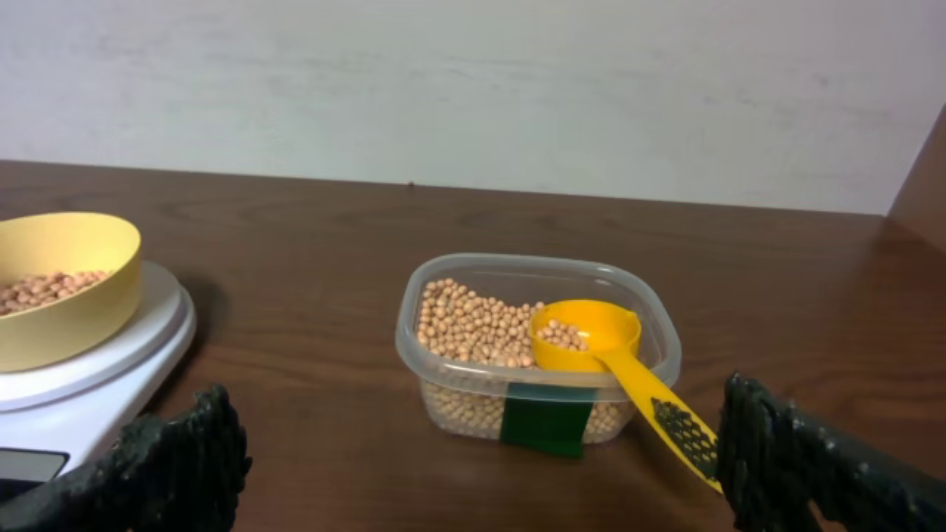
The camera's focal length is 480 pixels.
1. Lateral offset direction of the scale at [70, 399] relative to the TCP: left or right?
left
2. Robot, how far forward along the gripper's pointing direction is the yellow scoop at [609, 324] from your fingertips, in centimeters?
18.3cm
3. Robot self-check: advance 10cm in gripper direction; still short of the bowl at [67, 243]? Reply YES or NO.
YES
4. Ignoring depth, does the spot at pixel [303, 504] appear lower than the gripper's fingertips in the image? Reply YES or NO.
YES
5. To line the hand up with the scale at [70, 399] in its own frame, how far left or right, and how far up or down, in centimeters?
22.4cm left, then 10.9cm down
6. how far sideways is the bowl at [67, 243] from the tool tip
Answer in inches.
10.6in left
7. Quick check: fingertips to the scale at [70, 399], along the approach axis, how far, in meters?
0.137m
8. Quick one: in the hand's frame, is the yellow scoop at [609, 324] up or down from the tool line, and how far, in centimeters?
8.6cm down
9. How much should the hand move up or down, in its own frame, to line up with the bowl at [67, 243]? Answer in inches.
1.9in down
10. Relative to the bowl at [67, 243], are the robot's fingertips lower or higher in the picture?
lower
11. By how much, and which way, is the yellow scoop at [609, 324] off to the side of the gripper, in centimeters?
8.6cm right
